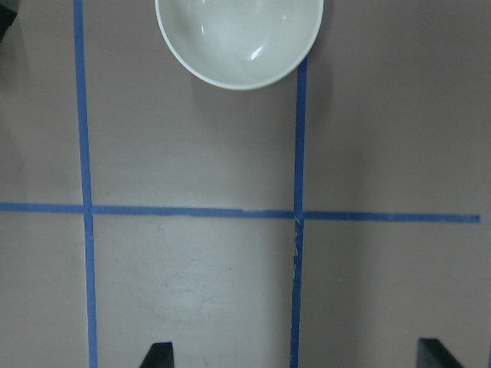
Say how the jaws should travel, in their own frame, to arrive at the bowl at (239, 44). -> 3.8 cm to the left; 19.8 cm up; 28.4 cm forward
